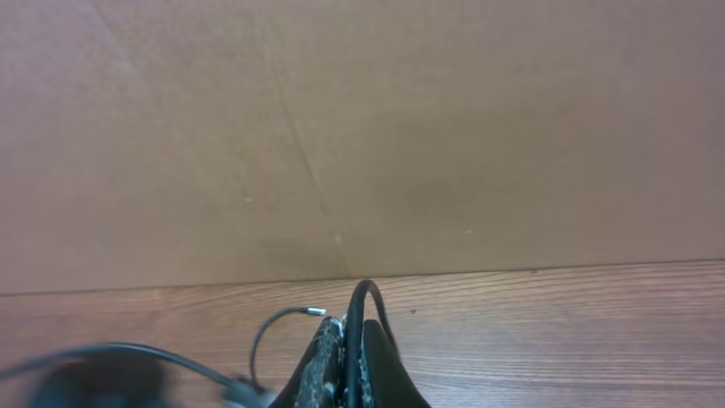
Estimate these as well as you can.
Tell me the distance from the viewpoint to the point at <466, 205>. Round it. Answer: 48 cm
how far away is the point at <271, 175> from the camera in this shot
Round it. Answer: 46 cm
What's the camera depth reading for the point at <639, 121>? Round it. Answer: 37 cm
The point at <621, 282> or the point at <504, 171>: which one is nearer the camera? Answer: The point at <504, 171>
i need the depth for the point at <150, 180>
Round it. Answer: 48 cm
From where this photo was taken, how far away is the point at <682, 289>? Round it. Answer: 52 cm
